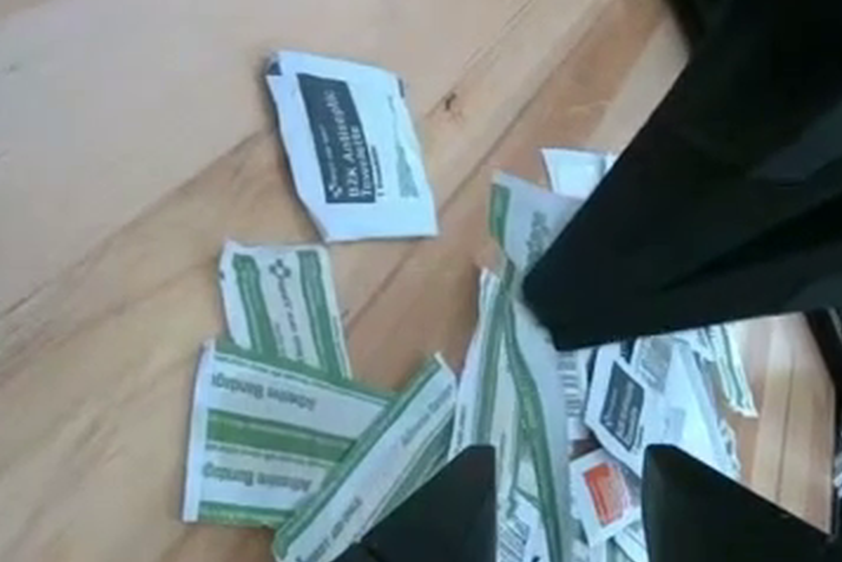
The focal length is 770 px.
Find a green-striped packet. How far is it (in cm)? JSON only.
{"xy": [277, 277], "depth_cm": 18.9}
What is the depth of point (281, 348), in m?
0.186
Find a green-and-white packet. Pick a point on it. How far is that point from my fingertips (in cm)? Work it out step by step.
Where the fingertips would meet: at (575, 485), depth ≈ 11.0 cm
Green-and-white packet: at (281, 416), depth ≈ 18.1 cm
Ahead = object depth − fingertip depth = 18.1 − 11.0 = 7.1 cm
Right of the fingertips ≈ -6.3 cm
Down from the fingertips ≈ -0.4 cm
Total distance = √(ahead² + right² + down²) = √(7.1² + (-6.3)² + (-0.4)²) = 9.5 cm
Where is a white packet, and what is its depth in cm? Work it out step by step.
Pixel: (350, 140)
Edges: (329, 61), (375, 237)
Apparent size = √((375 − 329)² + (237 − 61)²) = 182 px
Physical size ≈ 5.3 cm
Distance = focal length × physical size / apparent size = 770 × 5.3 / 182 = 22.4 cm
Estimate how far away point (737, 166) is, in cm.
10.9
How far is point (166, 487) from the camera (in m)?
0.156
